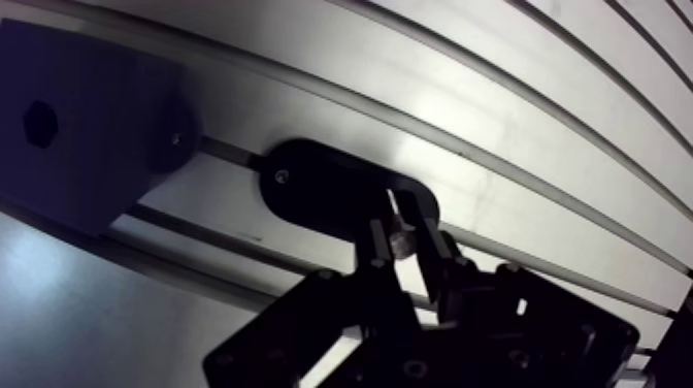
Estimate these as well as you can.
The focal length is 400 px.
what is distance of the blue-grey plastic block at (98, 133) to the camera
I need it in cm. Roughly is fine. 13 centimetres
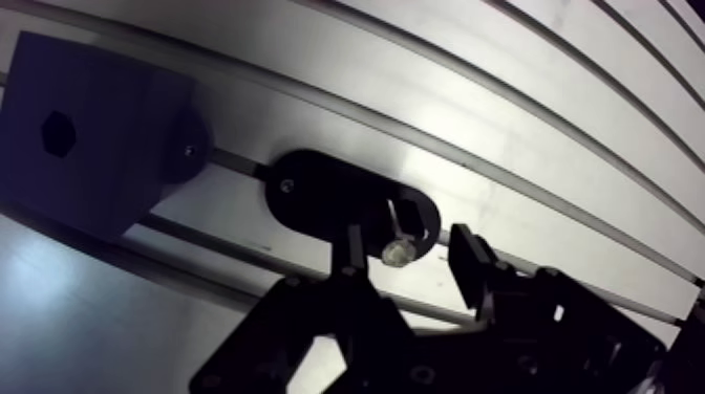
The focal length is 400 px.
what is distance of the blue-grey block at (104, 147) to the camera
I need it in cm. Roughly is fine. 14 centimetres
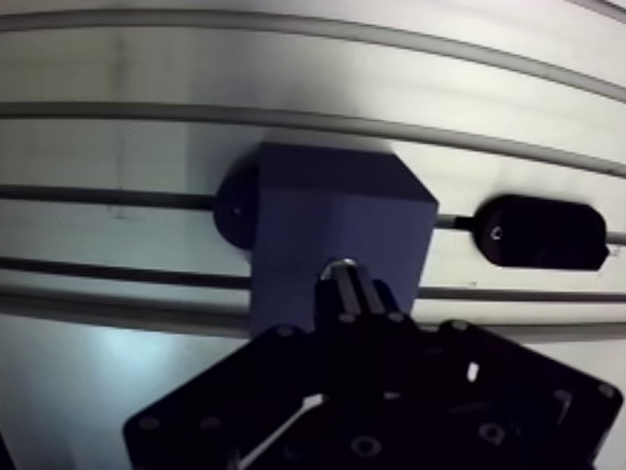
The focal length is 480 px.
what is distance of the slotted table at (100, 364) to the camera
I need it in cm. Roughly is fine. 29 centimetres
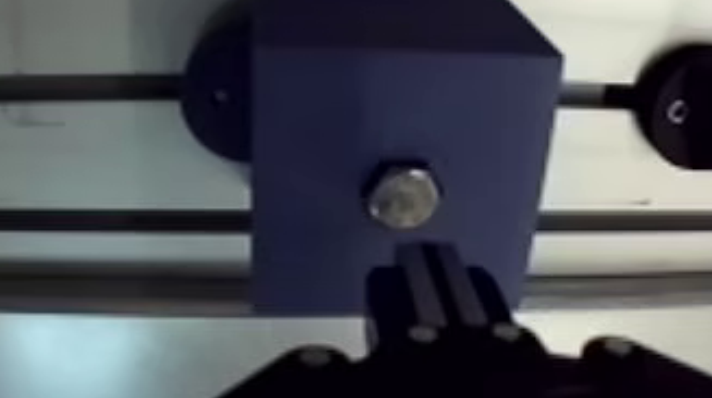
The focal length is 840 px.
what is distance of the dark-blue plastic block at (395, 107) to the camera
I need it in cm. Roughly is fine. 20 centimetres
